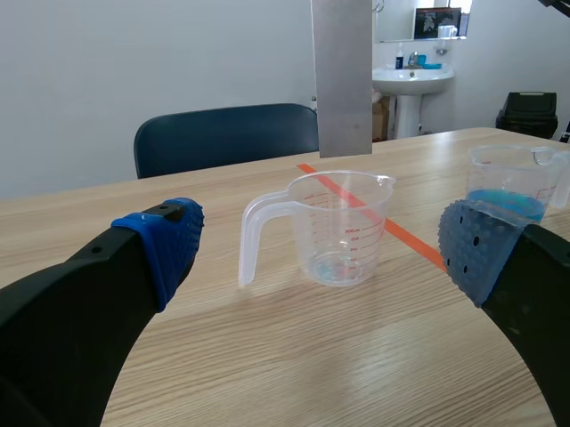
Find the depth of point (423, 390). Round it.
Roughly 23 cm.
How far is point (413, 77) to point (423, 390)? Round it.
Roughly 243 cm.
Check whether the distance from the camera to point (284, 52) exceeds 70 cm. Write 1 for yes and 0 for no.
1
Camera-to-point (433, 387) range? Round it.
Roughly 23 cm.
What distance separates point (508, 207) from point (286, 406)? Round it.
Roughly 30 cm.
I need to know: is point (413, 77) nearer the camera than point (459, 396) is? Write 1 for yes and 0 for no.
0
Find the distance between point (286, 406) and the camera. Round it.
Roughly 22 cm.
